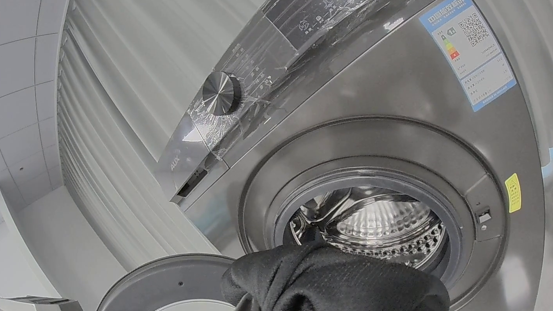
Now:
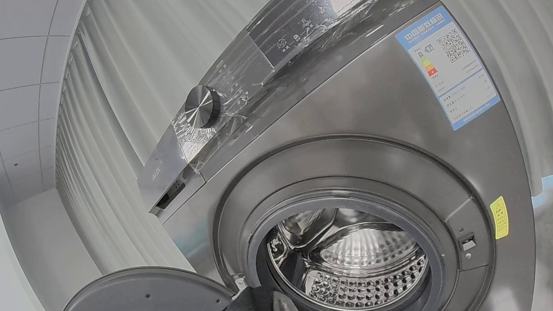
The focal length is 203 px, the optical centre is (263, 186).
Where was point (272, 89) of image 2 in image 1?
[296, 72]
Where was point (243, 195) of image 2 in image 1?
[267, 179]
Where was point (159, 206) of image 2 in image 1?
[180, 194]
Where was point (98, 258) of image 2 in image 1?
[118, 252]
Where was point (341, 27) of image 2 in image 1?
[365, 9]
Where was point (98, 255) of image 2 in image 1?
[117, 250]
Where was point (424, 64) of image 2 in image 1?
[447, 47]
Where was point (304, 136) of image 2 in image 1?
[329, 119]
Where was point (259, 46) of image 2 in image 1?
[279, 28]
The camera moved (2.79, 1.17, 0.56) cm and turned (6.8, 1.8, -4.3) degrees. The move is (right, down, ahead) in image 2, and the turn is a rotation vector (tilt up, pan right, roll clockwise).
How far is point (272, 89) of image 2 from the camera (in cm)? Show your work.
Match in image 1: (296, 72)
Lens distortion: too large to triangulate
Estimated depth ≈ 21.8 cm
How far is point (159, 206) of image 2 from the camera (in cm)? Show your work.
Match in image 1: (180, 194)
Lens distortion: too large to triangulate
Estimated depth ≈ 41.0 cm
